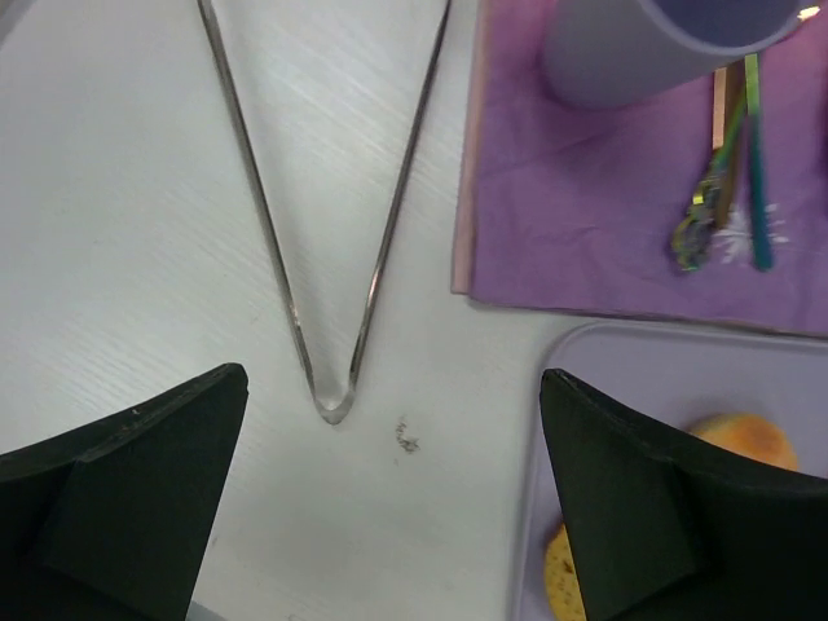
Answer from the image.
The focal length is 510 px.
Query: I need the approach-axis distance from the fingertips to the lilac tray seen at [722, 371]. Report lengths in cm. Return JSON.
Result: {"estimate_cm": 8.2}
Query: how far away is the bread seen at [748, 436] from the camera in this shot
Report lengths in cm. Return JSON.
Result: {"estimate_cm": 26.6}
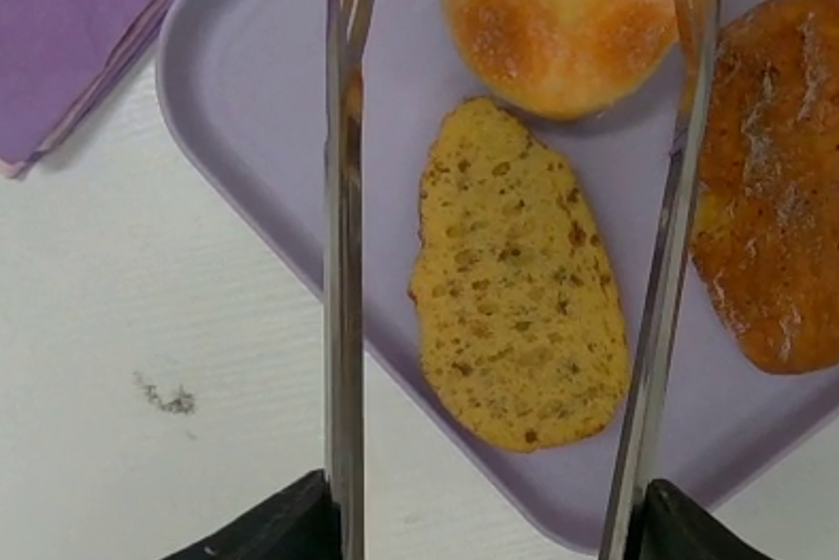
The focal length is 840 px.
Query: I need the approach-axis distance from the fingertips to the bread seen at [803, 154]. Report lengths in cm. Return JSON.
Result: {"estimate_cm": 10.1}
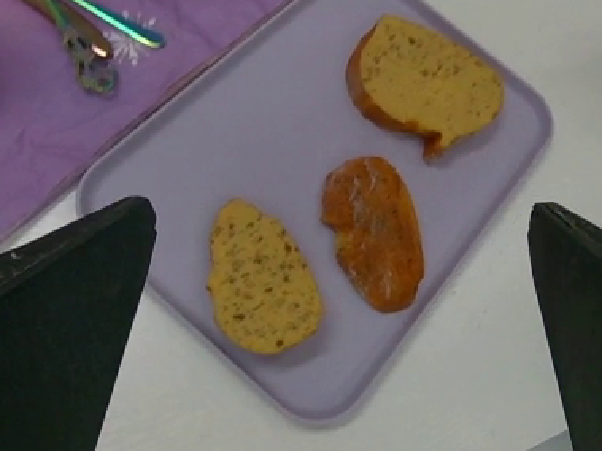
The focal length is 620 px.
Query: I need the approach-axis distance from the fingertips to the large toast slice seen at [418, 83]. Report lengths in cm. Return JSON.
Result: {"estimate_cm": 24.3}
